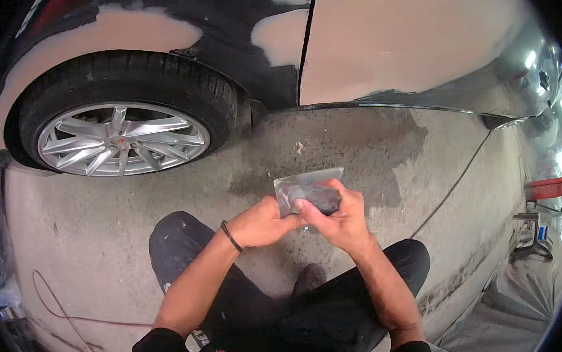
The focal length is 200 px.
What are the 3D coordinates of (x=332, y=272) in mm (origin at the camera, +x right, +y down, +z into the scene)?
(200, 370, 687)

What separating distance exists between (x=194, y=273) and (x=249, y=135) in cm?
54.5

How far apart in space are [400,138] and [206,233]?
927 millimetres

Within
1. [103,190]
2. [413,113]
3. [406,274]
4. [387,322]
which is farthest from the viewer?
[413,113]

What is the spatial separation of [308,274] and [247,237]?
0.481 meters

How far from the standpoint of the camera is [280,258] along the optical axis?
67.6 centimetres

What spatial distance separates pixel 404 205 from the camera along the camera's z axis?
31.75 inches

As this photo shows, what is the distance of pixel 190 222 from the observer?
37.5 centimetres

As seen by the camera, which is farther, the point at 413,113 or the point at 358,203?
the point at 413,113

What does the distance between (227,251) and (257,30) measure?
307mm

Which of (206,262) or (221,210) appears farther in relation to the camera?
(221,210)

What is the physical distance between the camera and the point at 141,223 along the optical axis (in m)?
0.621

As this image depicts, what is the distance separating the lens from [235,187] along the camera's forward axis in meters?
0.692

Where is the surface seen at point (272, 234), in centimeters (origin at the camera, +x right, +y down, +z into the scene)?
(-1.4, 9.2, 30.5)

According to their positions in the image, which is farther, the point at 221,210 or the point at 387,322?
the point at 221,210

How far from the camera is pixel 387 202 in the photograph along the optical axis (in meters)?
0.785

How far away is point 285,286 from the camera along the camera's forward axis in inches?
25.65

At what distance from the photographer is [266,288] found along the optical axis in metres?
0.649

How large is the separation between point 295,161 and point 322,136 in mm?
159

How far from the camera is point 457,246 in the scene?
86.3 cm

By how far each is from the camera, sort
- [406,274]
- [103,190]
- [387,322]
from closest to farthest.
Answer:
1. [387,322]
2. [406,274]
3. [103,190]

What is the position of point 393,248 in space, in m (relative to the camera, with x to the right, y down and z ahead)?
(0.257, 0.162, 0.383)

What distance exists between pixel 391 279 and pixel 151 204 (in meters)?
0.775
